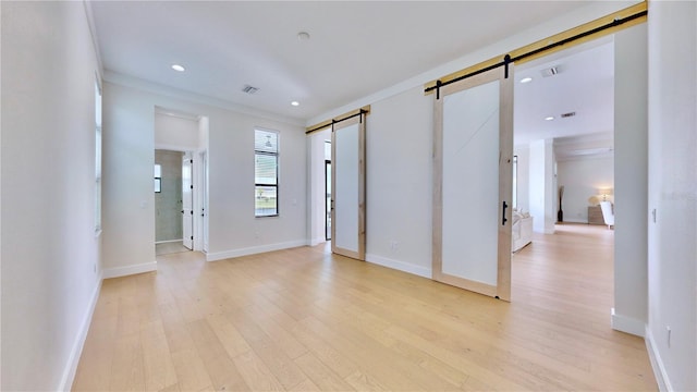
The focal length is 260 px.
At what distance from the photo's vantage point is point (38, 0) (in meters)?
1.25

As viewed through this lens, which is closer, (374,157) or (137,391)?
(137,391)

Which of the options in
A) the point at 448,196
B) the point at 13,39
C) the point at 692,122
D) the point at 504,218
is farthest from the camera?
the point at 448,196

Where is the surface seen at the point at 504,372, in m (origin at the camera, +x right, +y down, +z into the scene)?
(1.04, 1.18, 1.71)

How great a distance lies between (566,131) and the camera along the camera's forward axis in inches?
278

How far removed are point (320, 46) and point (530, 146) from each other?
8332 millimetres

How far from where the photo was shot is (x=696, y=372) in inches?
42.7

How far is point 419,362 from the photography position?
6.00ft

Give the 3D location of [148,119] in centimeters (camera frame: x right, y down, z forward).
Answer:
(-311, -119, 399)

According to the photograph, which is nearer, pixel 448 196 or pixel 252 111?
pixel 448 196

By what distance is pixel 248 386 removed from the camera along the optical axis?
5.27ft

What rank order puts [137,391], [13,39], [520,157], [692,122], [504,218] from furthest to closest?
[520,157]
[504,218]
[137,391]
[692,122]
[13,39]

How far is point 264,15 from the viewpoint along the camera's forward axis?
2488 millimetres

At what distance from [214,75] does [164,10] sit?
4.36ft

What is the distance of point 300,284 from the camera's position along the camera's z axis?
340cm

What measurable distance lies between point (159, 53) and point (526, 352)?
486 cm

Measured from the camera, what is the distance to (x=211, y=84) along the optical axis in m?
4.03

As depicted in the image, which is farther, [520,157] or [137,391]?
[520,157]

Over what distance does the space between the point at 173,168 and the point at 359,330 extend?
22.2 ft

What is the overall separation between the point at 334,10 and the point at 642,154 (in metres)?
2.95

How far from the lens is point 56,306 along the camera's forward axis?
1474 mm

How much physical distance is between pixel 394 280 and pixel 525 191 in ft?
24.3

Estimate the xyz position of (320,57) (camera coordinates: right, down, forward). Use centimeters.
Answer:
(-35, -177, 327)
